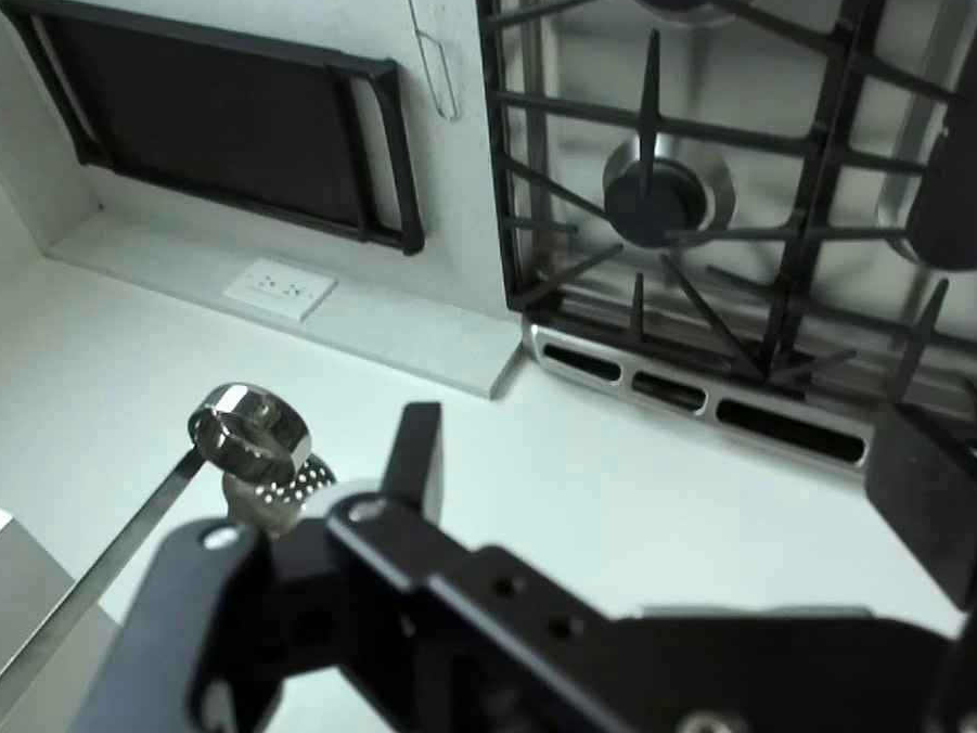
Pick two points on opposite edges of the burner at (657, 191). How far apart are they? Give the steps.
True size ≈ 10.8 cm
Edges: (606, 194), (733, 189)
Apparent size = √((733 - 606)² + (194 - 189)²) = 127 px
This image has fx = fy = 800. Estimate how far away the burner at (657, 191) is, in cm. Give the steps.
Distance from the camera = focal length × true size / apparent size = 800 × 10.8 / 127 = 68.0 cm
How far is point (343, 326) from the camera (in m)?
0.921
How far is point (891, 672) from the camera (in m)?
0.087
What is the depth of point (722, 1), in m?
0.542
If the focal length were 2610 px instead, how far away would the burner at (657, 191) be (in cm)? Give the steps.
Distance from the camera = focal length × true size / apparent size = 2610 × 10.8 / 127 = 222.0 cm
